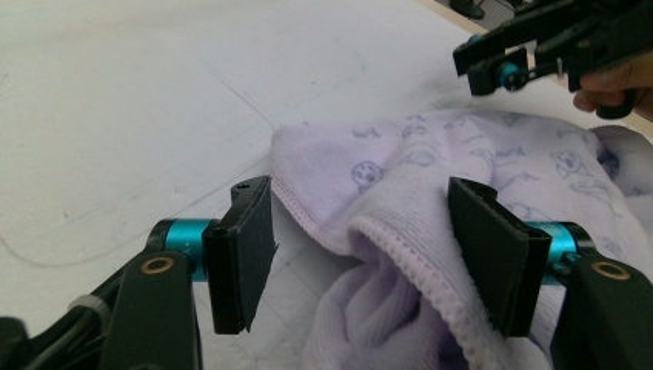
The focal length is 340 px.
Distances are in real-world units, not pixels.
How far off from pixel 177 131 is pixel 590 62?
26.4 cm

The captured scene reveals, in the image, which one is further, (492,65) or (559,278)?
(492,65)

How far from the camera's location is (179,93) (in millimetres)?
221

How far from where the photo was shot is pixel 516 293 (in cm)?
7.2

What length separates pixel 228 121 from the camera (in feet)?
0.707

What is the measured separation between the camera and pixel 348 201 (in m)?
0.171

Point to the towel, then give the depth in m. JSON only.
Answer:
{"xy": [401, 171], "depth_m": 0.153}

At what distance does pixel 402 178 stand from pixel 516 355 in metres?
0.077

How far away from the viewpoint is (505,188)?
0.591 feet

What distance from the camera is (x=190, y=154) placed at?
0.626 feet

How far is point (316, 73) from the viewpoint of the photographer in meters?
0.276

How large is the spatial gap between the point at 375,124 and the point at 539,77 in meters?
0.126

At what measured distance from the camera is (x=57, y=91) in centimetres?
19.7

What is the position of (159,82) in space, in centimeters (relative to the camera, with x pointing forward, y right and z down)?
(22.2, -11.2, -6.9)

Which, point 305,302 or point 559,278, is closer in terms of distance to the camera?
point 559,278

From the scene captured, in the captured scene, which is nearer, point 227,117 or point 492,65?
point 227,117

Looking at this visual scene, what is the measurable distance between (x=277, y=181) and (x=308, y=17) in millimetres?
233

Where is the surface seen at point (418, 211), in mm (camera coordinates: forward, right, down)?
(107, 29, 9)
